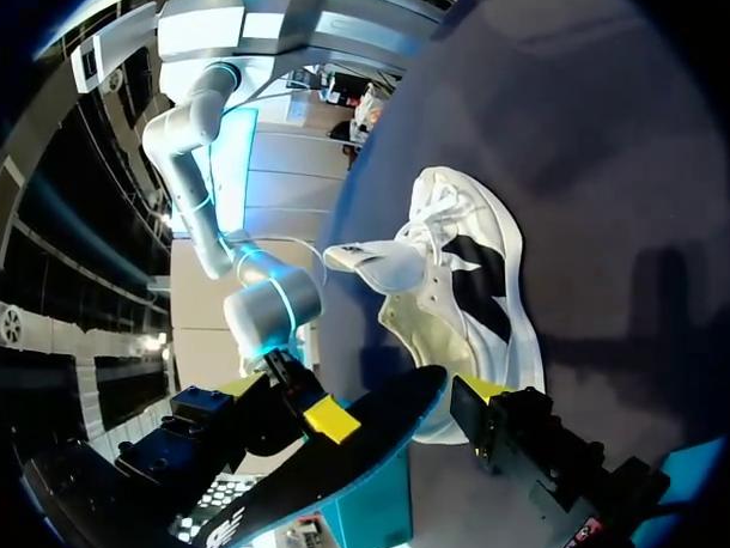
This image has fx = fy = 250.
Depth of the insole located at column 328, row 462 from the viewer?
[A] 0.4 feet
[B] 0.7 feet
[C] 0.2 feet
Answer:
[A] 0.4 feet
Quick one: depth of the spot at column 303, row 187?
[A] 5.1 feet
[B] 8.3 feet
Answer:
[B] 8.3 feet
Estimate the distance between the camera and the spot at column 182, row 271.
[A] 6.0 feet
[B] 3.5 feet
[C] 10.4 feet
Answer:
[A] 6.0 feet
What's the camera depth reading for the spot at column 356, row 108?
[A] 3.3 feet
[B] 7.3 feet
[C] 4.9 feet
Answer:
[B] 7.3 feet
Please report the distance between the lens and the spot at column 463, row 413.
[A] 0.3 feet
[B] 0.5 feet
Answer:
[A] 0.3 feet
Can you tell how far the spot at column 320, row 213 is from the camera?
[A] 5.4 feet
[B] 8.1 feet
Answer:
[B] 8.1 feet
